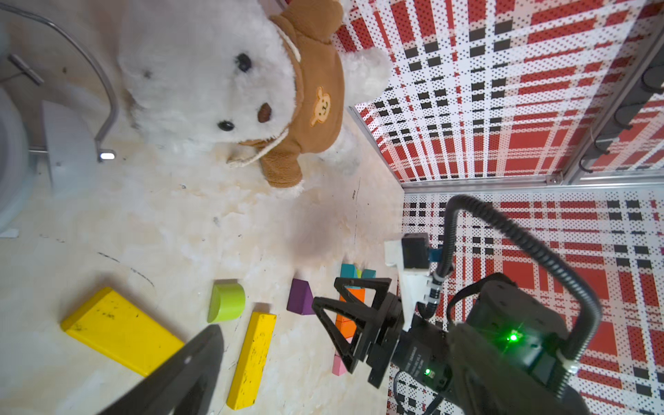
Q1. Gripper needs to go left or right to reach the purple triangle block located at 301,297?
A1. left

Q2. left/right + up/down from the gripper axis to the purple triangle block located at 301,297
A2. left 48 mm and down 167 mm

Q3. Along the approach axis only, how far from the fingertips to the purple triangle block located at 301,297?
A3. 174 mm

